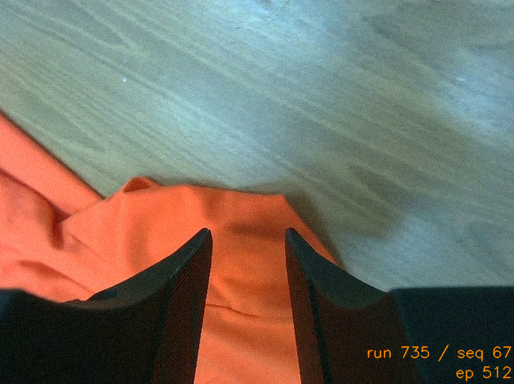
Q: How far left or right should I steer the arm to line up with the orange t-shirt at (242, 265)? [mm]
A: left: 4 millimeters
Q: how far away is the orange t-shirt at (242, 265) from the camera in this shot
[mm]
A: 181 millimeters
